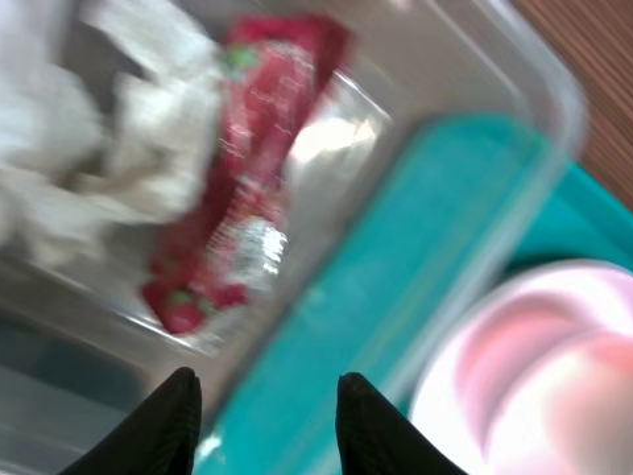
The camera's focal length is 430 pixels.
Horizontally, the red wrapper is offset from the gripper to the left.
Depth-wise, along the approach, the red wrapper lies in front of the fingers by 88 millimetres.
